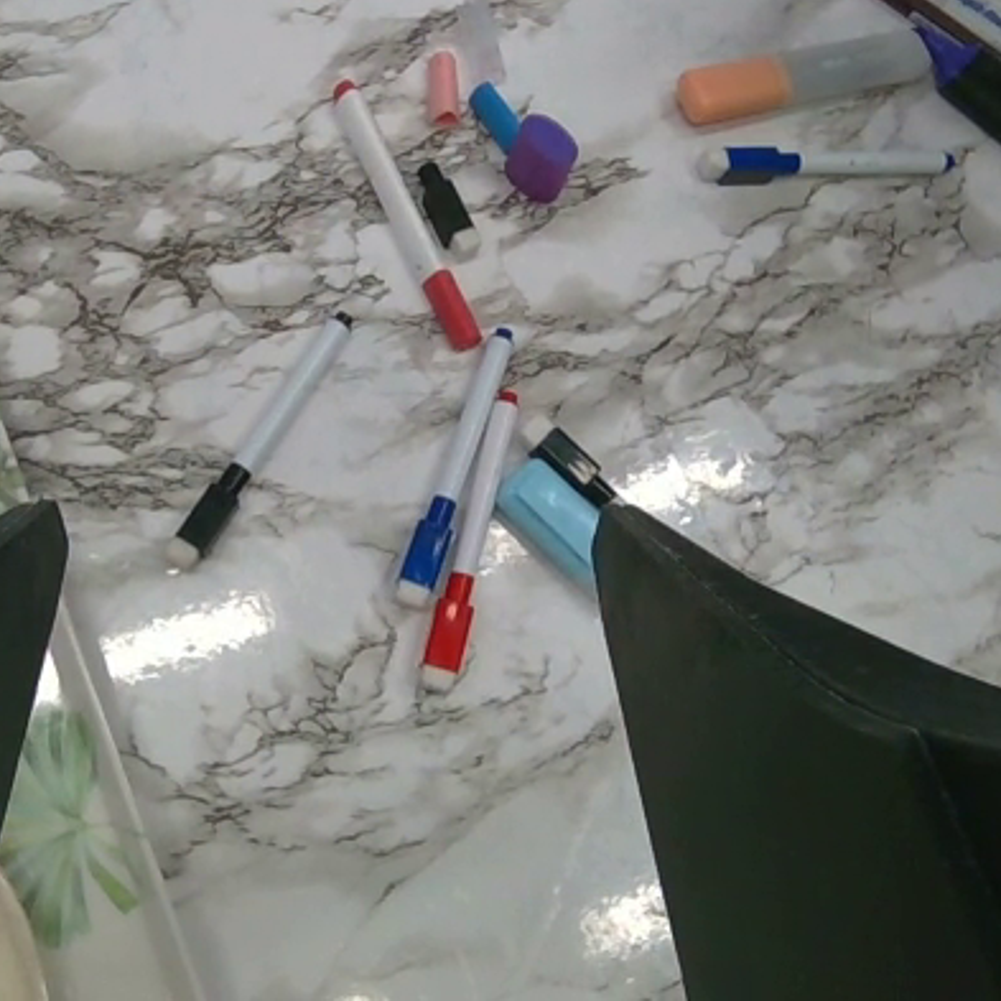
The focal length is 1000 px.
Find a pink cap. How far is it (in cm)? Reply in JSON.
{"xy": [441, 85], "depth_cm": 41.1}
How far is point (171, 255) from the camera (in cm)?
38.7
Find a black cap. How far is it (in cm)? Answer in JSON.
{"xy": [447, 202], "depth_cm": 39.2}
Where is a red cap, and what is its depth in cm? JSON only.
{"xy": [454, 312], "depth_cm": 38.0}
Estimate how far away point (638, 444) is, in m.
0.38
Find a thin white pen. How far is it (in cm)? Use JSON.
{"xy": [388, 171], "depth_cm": 39.5}
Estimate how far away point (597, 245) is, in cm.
40.4
